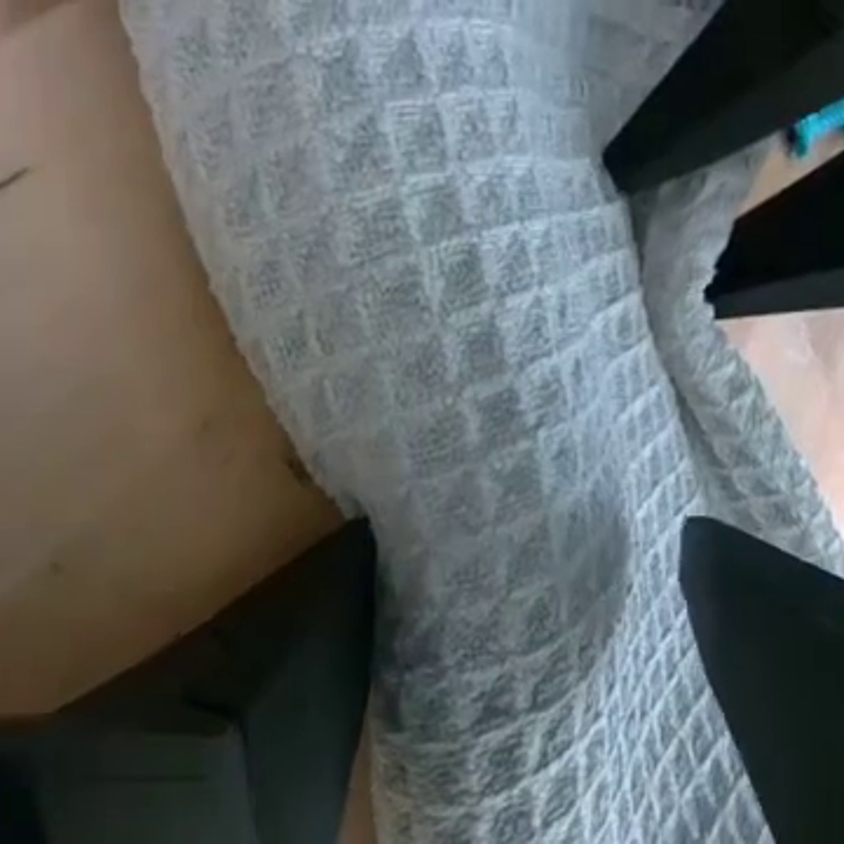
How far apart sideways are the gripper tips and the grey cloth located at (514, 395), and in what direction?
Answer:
Left 0.6 cm.
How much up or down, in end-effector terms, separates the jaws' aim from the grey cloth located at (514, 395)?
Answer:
Up 2.5 cm.
